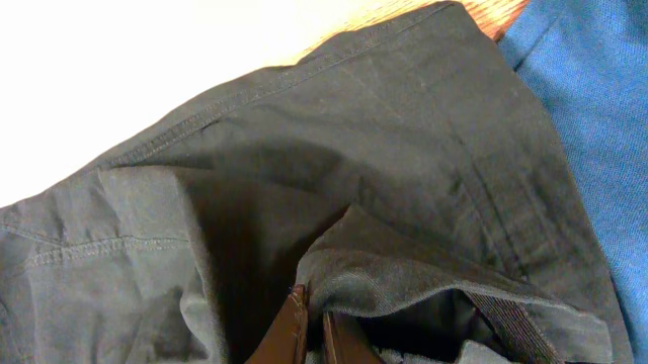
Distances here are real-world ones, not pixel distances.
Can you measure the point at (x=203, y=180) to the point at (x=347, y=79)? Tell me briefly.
11.7 cm
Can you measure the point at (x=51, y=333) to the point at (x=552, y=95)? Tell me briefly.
38.9 cm
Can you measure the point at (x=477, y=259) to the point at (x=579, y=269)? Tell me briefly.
5.5 cm
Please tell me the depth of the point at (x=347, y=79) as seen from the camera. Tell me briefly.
The camera is 21.1 cm from the point at (x=347, y=79).
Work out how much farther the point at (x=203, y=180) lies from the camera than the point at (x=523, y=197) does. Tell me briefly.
3.2 cm more distance.
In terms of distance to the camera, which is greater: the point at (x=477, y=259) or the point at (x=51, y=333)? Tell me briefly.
Looks like the point at (x=51, y=333).
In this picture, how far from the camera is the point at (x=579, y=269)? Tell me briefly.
Looks like 18.5 cm.
